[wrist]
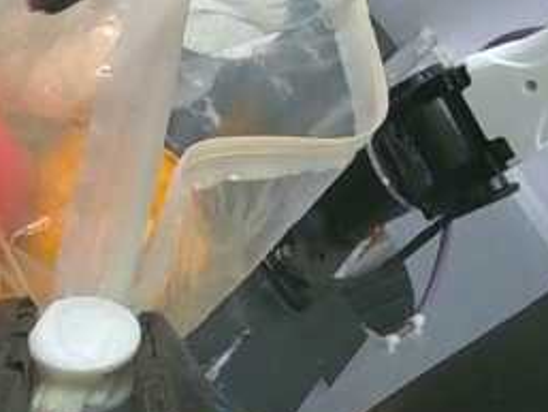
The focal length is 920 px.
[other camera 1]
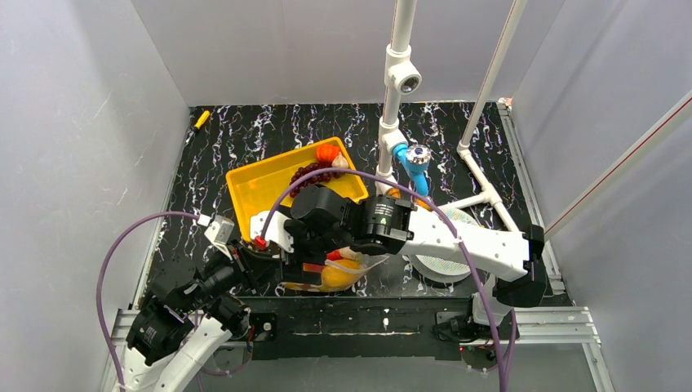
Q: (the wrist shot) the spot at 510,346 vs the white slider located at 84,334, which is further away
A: the spot at 510,346
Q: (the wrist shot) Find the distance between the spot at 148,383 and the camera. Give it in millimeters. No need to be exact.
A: about 105 mm
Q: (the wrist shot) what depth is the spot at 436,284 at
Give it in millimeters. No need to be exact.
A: about 720 mm
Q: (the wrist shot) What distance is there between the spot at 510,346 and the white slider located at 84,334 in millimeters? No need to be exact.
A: about 75 mm
